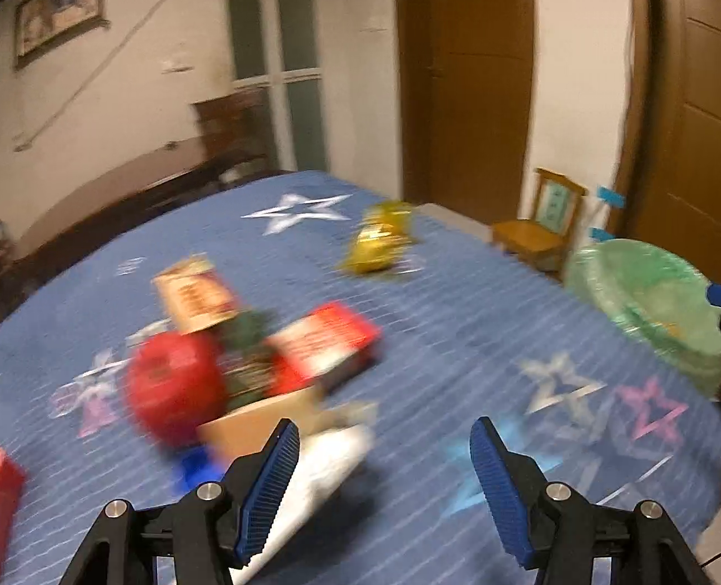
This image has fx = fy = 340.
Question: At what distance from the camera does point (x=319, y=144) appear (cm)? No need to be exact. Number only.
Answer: 234

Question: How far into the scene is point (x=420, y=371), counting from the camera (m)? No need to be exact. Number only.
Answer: 0.24

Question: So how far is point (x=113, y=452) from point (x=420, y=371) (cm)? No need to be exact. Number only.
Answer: 25

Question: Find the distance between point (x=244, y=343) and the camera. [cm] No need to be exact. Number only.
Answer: 21

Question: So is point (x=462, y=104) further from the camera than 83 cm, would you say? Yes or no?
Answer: Yes.

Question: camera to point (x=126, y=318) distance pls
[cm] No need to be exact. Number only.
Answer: 32

